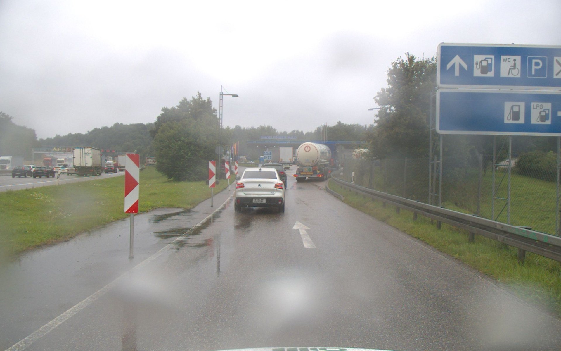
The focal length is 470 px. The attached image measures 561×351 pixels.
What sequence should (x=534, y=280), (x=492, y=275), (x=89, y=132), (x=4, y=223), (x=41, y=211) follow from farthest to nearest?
(x=41, y=211), (x=4, y=223), (x=89, y=132), (x=492, y=275), (x=534, y=280)

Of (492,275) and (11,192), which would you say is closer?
(492,275)

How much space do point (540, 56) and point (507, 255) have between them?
8.29 m

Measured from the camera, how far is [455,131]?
13.8 metres

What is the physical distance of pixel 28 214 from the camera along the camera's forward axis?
1587 centimetres

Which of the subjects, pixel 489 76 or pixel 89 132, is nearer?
pixel 89 132

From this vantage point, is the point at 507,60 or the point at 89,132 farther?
the point at 507,60

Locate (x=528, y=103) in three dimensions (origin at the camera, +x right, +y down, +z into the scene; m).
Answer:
(7.24, -1.94, 14.02)

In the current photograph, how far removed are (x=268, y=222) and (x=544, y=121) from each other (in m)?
8.90

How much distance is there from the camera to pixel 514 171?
873 centimetres

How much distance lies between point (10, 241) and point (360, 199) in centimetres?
1458

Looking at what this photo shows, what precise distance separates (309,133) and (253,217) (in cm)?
2581

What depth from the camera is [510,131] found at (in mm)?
14022

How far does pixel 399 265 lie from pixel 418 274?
777 millimetres

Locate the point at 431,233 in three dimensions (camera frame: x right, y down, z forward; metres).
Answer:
(3.48, 1.37, 11.17)

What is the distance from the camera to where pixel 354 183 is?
23.4 m

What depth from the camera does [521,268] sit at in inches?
291

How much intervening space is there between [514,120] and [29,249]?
1301 centimetres

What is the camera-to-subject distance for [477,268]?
7.80m

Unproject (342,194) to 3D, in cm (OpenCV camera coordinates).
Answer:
(285, 104, 2365)

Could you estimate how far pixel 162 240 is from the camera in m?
8.29

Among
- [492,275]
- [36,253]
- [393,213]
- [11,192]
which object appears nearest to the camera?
[492,275]

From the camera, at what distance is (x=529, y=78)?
14.0 metres
